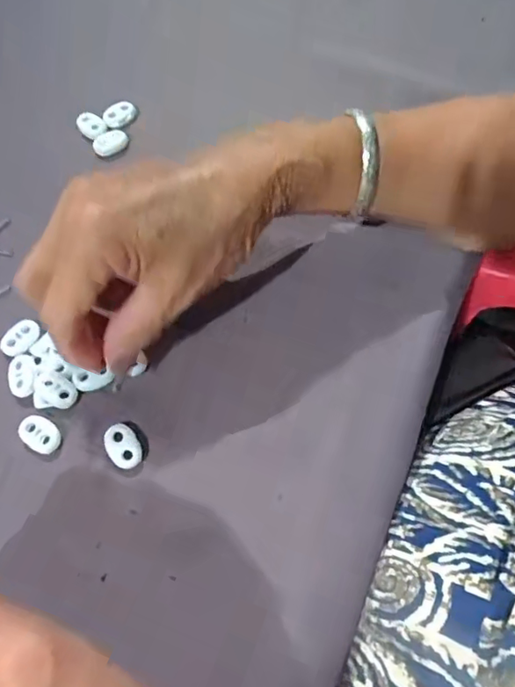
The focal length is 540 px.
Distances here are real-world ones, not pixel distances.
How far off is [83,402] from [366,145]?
0.618 ft

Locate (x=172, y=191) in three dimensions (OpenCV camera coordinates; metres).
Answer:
(-0.035, -0.063, 0.222)

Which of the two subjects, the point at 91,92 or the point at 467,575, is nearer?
the point at 467,575

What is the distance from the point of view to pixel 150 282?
9.20 inches

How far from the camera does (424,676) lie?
0.222 metres

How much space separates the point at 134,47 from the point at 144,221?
463 millimetres

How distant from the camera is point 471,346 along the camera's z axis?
1.423 feet

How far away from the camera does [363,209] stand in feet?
0.871

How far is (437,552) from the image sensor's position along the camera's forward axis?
0.244 m

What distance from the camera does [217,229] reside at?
0.228m

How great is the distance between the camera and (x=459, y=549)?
9.21 inches

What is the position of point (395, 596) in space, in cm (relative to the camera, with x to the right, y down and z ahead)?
(6.3, 11.5, 24.4)

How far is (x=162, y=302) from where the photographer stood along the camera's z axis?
238mm

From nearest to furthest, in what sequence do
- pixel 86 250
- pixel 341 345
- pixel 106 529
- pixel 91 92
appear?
pixel 86 250 < pixel 106 529 < pixel 341 345 < pixel 91 92

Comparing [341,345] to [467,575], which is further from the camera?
[341,345]

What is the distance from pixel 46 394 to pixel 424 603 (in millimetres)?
207

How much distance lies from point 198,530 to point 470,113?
0.254m

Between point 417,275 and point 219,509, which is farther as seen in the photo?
point 417,275

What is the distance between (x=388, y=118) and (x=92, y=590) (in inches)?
10.26

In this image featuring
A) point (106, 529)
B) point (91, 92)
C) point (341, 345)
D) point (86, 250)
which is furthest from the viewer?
point (91, 92)

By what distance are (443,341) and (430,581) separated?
0.121 m

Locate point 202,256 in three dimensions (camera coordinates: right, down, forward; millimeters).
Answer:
(-24, -38, 233)

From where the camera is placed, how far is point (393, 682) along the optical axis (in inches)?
9.13
